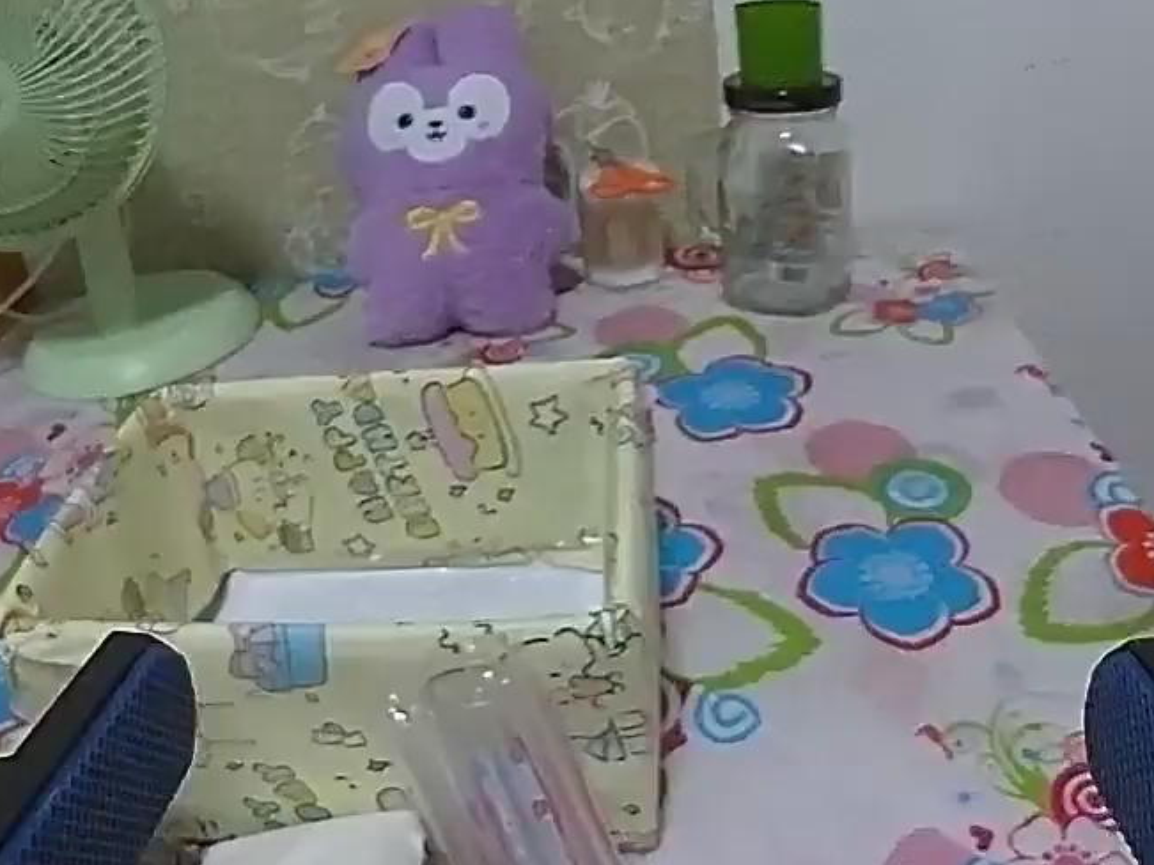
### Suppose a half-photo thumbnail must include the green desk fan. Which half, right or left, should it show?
Left

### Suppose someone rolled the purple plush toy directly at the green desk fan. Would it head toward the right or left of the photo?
Left

